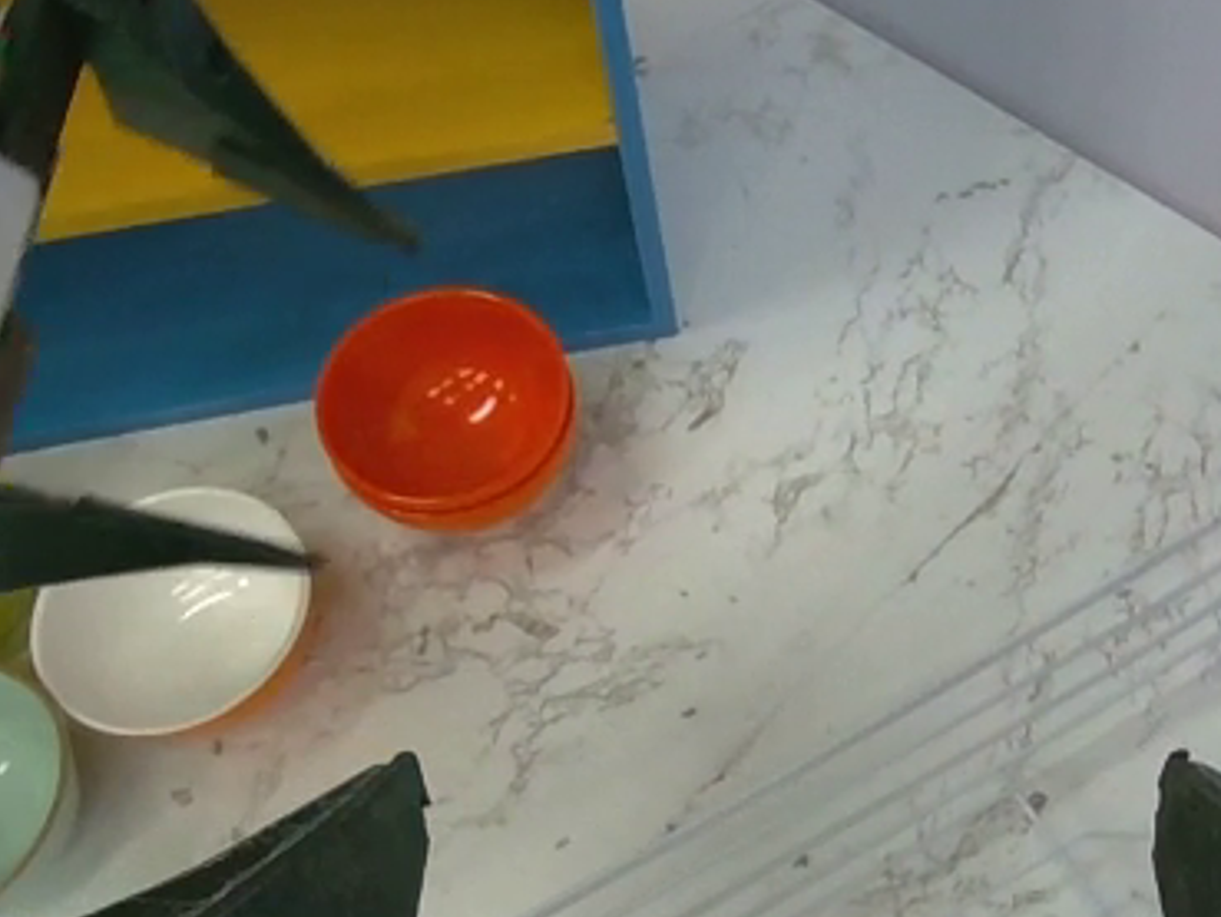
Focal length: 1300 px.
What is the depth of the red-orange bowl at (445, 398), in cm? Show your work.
Actual size ≈ 11.5 cm
Edges: (320, 420), (575, 384)
Size in pixels = √((575 - 320)² + (420 - 384)²) = 258 px
Depth = focal length × actual size / size in pixels = 1300 × 11.5 / 258 = 57.9 cm
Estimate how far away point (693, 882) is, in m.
0.538
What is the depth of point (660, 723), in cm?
57.0
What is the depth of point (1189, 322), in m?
0.666
